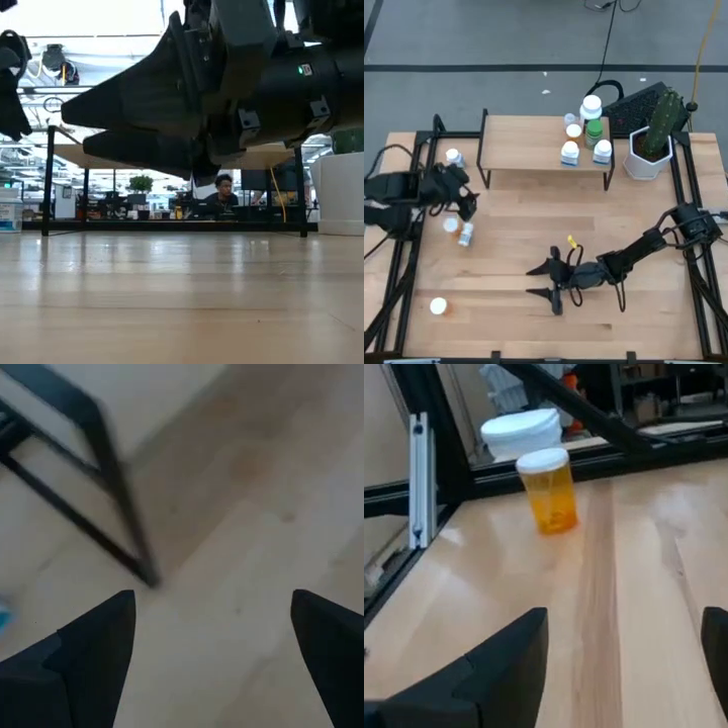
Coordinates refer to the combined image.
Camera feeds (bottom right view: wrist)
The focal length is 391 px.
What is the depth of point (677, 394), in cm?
381.8
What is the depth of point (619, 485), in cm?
42.6
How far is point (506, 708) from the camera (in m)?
0.069
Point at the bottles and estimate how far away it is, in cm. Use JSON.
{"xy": [547, 489], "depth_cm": 33.4}
